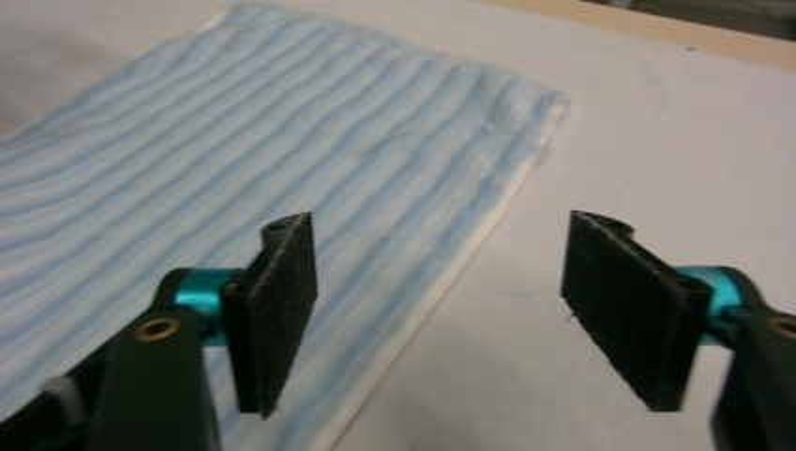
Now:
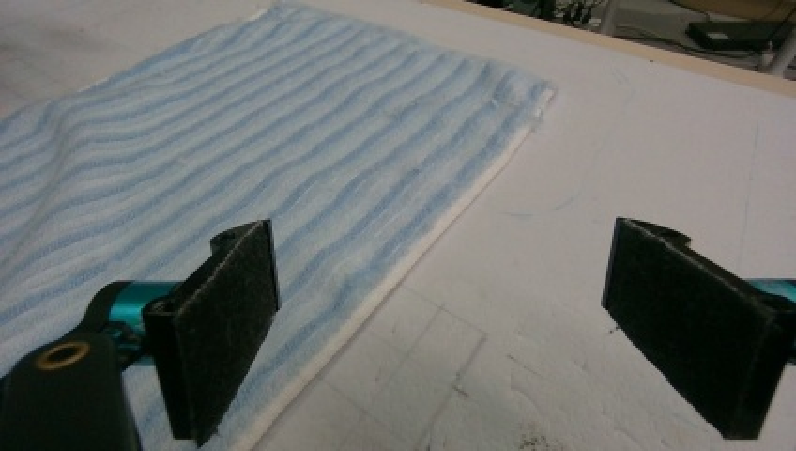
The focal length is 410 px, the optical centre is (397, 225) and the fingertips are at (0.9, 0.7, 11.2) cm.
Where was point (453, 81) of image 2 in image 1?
[439, 98]
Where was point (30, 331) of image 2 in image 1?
out of view
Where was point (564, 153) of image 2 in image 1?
[577, 197]
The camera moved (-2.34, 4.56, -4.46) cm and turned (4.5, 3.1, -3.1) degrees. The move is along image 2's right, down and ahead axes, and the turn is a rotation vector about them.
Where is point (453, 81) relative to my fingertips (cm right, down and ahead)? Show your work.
Same point in image 1: (439, 98)
Lens distortion: small
Corrected for the turn = (439, 98) rotated by (-4.5, -3.1, 3.1) degrees = (422, 135)
Shift in y = 135 - 81 = 54 px
Pixels from centre = 135 - 225 = -90 px
Depth = (focal length * move down - pixels from centre * move ahead) / shift = (410 * 4.56 - (-90) * (-4.46)) / 54 = (1869.6 - 401.4) / 54 = 1468.2 / 54 = 27.2 cm
Right of the camera = (x - centre x) * depth / focal length = (453 - 397) * 27.2 / 410 = 3.7 cm
Down from the camera = (y - centre y) * depth / focal length = (81 - 225) * 27.2 / 410 = -9.6 cm
Offset = (right, down, depth) - fingertips = (3.7, -9.6, 27.2) - (0.9, 0.7, 11.2) = (2.8, -10.3, 16.0) cm
Between the fingers? no
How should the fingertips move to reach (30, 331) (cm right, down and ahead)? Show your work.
Same point in image 1: out of view, so can't triangulate
Depth by eye ~ 15.3 cm
Right of the camera = (x - centre x) * depth / focal length = (30 - 397) * 15.3 / 410 = -13.7 cm
Down from the camera = (y - centre y) * depth / focal length = (331 - 225) * 15.3 / 410 = 4.0 cm
Offset = (right, down, depth) - fingertips = (-13.7, 4.0, 15.3) - (0.9, 0.7, 11.2) = (-14.6, 3.3, 4.1) cm
Between the fingers? no
